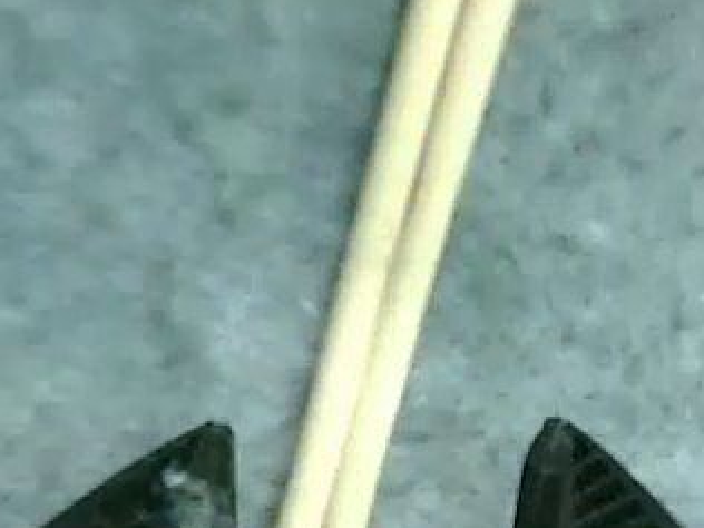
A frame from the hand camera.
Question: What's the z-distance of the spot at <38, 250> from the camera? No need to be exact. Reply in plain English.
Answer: Measured from the camera, the spot at <38, 250> is 14 cm away.

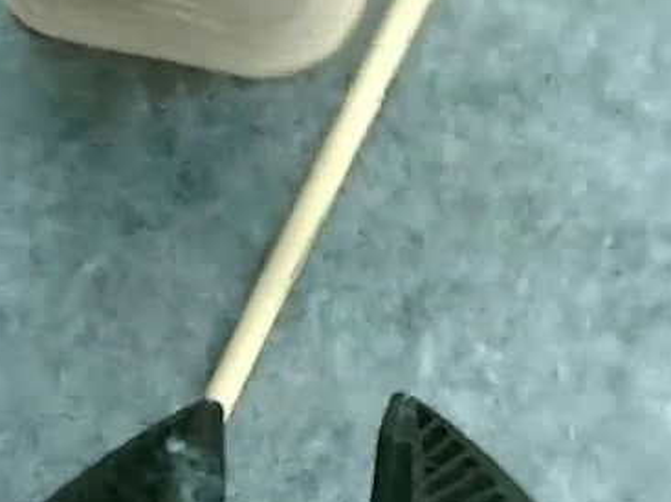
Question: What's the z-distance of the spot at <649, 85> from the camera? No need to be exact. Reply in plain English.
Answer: Measured from the camera, the spot at <649, 85> is 16 cm away.

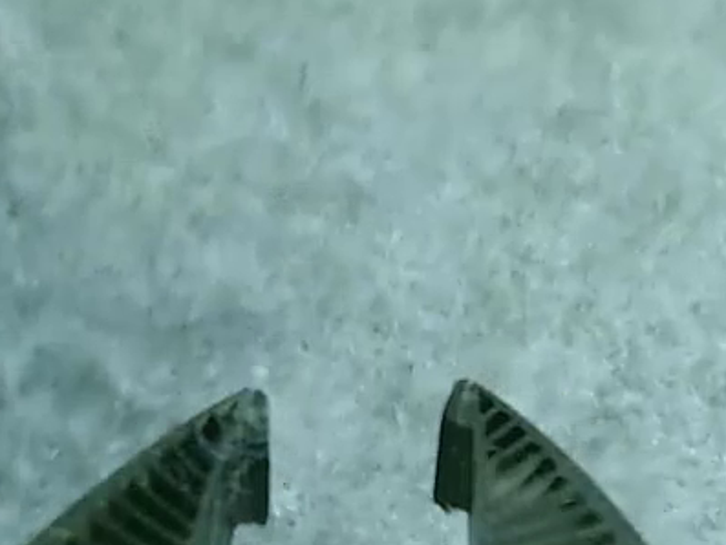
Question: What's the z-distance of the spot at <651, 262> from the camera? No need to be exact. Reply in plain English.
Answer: Measured from the camera, the spot at <651, 262> is 18 cm away.

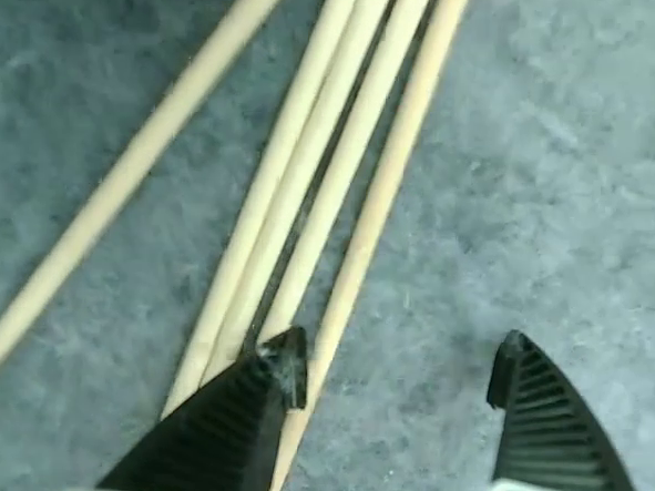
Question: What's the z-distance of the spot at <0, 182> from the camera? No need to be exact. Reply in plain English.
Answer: Measured from the camera, the spot at <0, 182> is 13 cm away.

